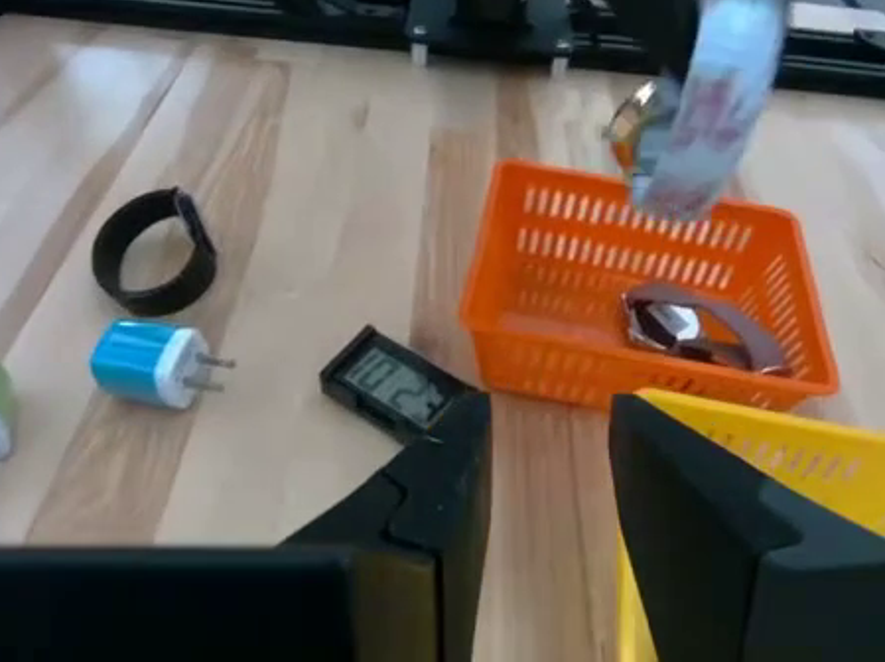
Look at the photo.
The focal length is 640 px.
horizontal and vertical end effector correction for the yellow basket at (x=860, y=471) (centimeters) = 13.0 right, 8.8 down
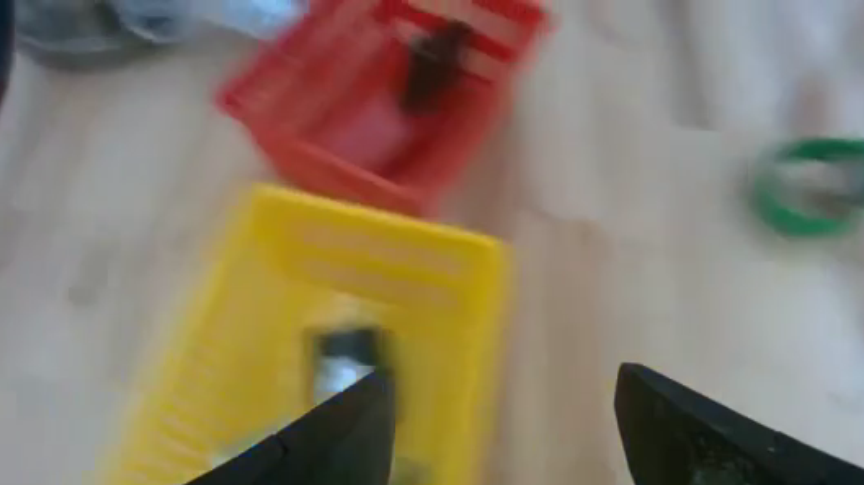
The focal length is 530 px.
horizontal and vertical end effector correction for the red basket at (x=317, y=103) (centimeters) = 9.4 left, 5.8 up
